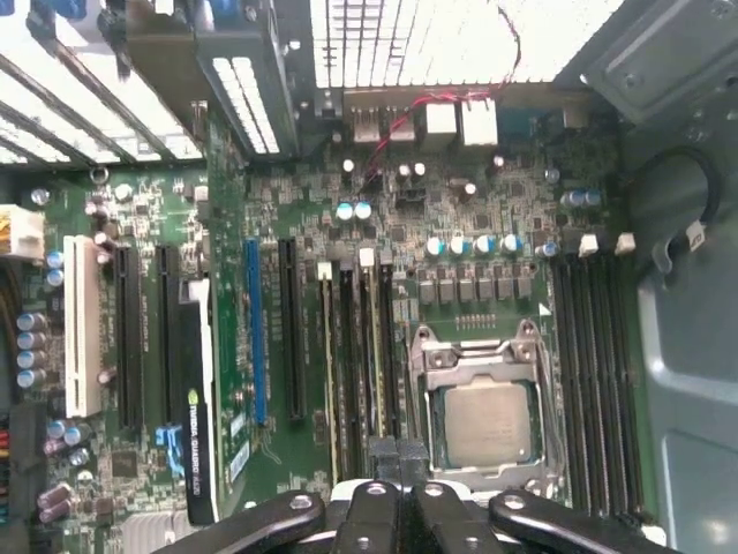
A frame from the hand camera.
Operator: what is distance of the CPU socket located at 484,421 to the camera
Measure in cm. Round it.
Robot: 23
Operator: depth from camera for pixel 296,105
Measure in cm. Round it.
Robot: 21
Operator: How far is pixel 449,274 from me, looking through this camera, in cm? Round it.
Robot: 24
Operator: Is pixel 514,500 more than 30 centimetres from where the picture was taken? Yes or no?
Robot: no
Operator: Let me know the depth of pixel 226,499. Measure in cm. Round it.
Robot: 17
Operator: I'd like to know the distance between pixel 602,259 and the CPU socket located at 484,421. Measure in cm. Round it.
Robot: 11
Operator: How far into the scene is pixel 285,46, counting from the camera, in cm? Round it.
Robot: 17
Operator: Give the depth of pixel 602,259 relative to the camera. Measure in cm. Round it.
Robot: 24
